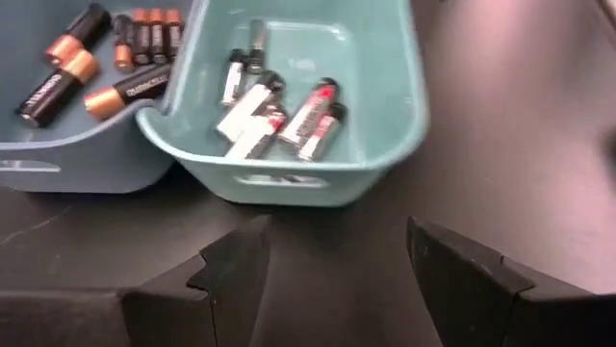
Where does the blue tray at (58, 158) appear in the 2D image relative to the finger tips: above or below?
above

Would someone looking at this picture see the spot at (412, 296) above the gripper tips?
no

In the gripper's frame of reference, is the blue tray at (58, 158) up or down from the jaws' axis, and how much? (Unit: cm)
up by 2.1

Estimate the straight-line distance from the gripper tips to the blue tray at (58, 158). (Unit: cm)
11.3

